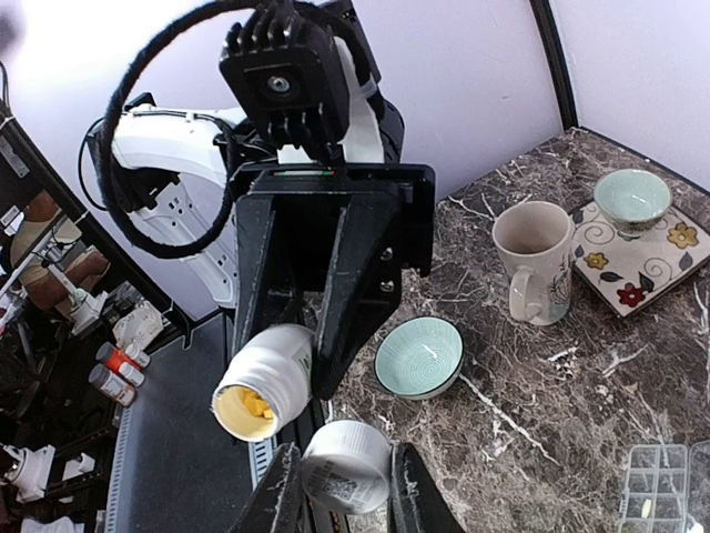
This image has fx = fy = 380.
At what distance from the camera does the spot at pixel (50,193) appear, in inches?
22.5 inches
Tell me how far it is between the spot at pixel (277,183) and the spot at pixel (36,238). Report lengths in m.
0.884 meters
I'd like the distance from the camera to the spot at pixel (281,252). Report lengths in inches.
6.5 inches
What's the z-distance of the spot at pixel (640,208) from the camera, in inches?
16.9 inches
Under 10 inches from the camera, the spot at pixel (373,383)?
no
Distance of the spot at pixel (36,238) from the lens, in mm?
699 millimeters
